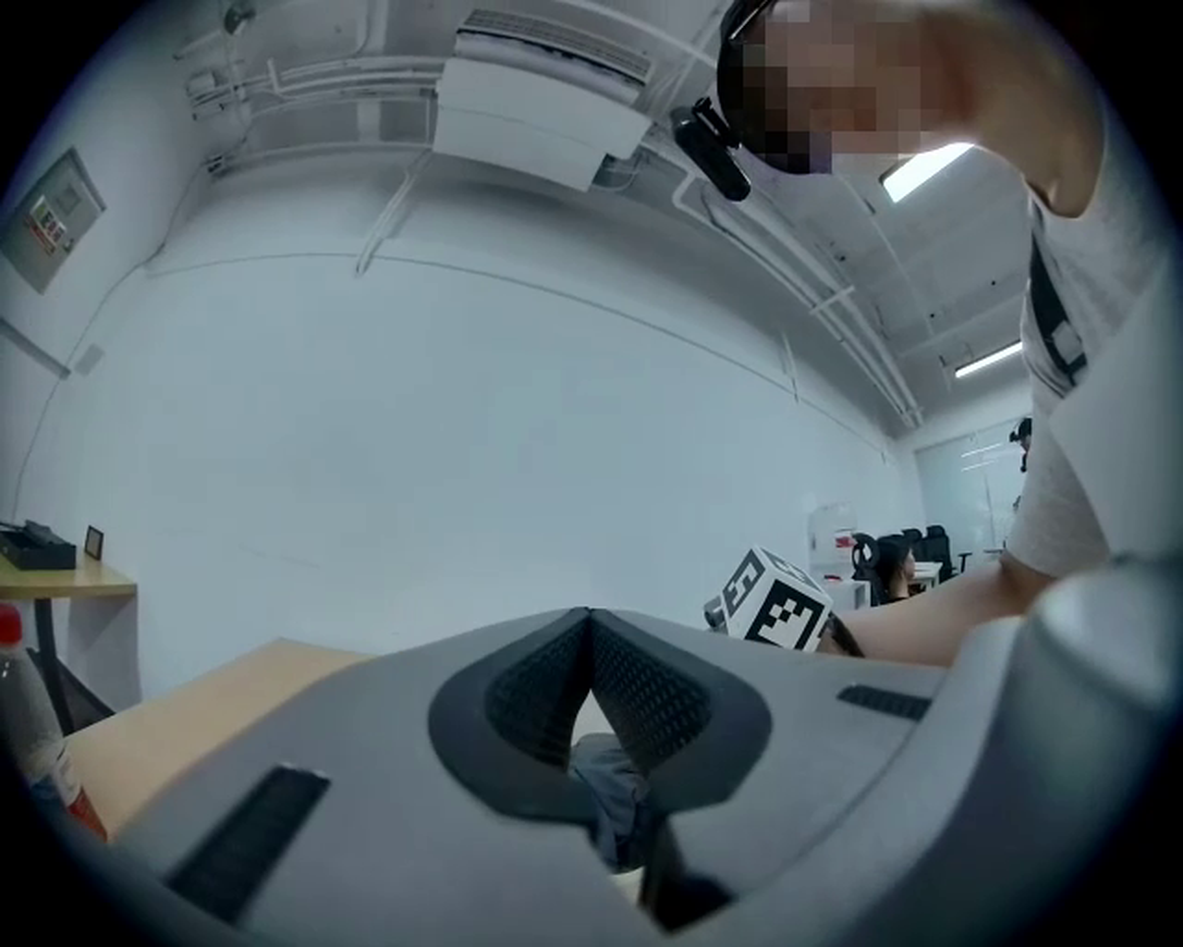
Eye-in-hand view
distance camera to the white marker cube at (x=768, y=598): 17.8 cm
